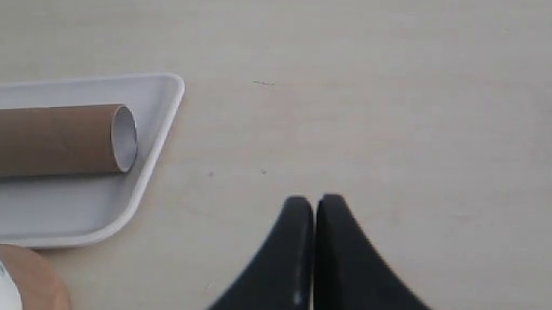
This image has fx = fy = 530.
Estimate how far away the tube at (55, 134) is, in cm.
38.4
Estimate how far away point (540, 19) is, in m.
0.524
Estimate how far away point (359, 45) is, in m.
0.523
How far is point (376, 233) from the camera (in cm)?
33.3
